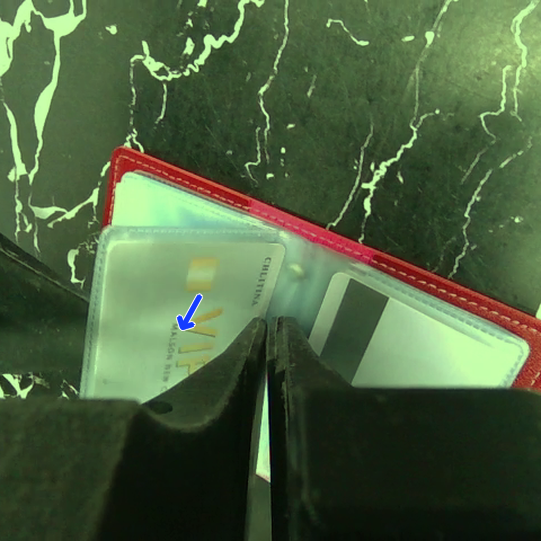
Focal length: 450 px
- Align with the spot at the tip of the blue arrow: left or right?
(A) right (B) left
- (B) left
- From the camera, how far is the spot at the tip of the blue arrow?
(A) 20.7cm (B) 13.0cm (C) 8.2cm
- (B) 13.0cm
